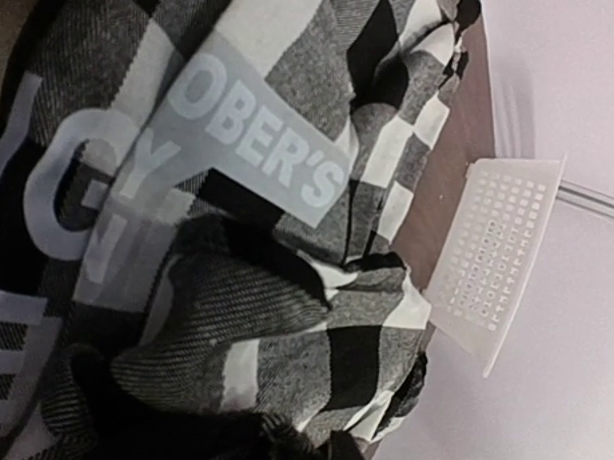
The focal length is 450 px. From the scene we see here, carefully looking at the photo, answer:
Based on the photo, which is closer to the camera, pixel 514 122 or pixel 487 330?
pixel 487 330

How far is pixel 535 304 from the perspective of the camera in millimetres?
712

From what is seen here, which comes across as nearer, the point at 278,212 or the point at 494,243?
the point at 278,212

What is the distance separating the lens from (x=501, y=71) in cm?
49.0

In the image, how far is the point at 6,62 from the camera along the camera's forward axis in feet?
0.247

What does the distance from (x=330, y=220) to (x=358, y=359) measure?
0.239ft

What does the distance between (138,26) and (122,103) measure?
0.67 inches

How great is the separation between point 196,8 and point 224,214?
0.059 m

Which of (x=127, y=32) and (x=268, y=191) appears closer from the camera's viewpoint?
(x=127, y=32)

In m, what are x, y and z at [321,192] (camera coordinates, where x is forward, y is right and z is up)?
(0.152, 0.005, 0.013)

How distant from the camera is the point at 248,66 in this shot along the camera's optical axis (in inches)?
4.29

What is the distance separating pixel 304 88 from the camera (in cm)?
13.1

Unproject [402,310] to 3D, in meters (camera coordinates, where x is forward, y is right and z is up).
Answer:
(0.209, 0.046, -0.038)

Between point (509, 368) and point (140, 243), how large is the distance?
29.60 inches

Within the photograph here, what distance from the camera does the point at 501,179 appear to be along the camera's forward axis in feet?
1.510

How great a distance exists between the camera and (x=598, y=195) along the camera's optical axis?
680 millimetres

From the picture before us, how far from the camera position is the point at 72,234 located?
9.1cm

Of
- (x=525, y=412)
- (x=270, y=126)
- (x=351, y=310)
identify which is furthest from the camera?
(x=525, y=412)

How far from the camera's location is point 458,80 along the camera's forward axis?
0.287 meters

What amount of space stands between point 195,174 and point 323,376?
103 millimetres

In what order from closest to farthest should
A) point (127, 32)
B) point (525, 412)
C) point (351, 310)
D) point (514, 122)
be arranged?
point (127, 32), point (351, 310), point (514, 122), point (525, 412)

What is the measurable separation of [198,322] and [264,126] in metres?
0.060

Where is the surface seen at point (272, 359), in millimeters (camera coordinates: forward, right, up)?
(152, -12, -45)
